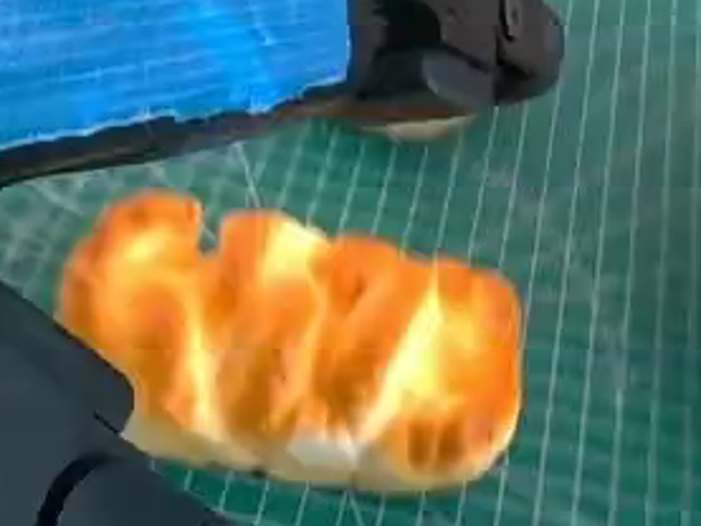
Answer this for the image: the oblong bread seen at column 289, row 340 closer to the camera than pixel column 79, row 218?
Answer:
yep
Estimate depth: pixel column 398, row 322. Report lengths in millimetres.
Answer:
206 millimetres
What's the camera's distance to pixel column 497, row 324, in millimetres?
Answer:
216 millimetres
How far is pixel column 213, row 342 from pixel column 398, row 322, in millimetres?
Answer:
39 millimetres
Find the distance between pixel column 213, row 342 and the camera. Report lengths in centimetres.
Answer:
20.8 centimetres
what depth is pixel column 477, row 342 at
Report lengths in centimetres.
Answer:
21.1 centimetres
